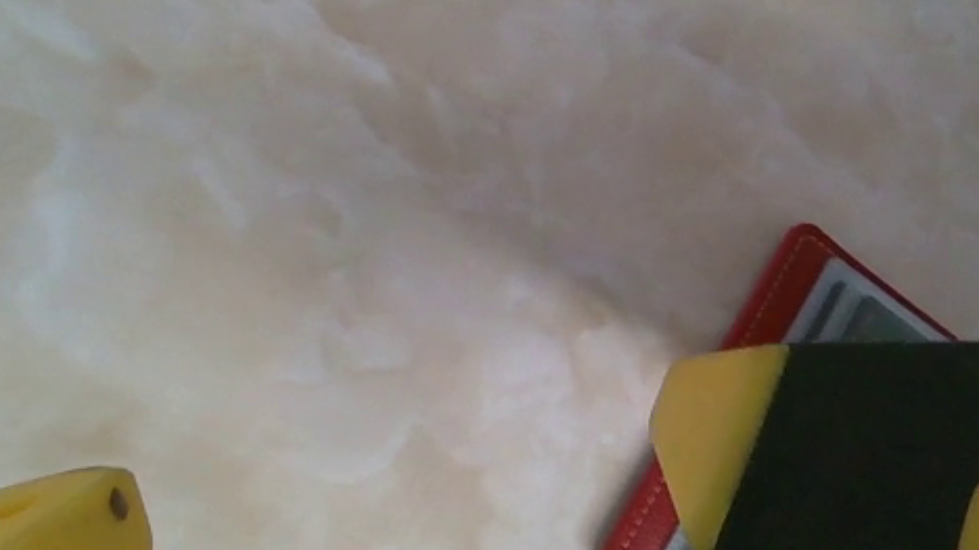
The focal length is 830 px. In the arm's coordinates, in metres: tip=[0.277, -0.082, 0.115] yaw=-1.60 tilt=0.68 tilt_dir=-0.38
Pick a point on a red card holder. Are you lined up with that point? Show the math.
Red card holder: at (639, 538)
Where the gripper would land if it went straight down: (433, 434)
Error right in the picture: about 0.049 m
Error up in the picture: about -0.025 m
Picture right, in the arm's axes = (cos(yaw), sin(yaw)) = (cos(-1.60), sin(-1.60)) = (-0.029, -1.000)
Picture up, in the arm's axes = (-sin(yaw), cos(yaw)) = (1.000, -0.029)
Move = error right * picture right + error up * picture up = 0.049 * (-0.029, -1.000) + (-0.025) * (1.000, -0.029) = (-0.026, -0.048) m
New position = tip + move = (0.277, -0.082) + (-0.026, -0.048) = (0.251, -0.130) m
Length of the move = sqrt((-0.026)^2 + (-0.048)^2) = 0.055 m
Lined up (within 0.02 m)? 0.055 >= 0.02, so no
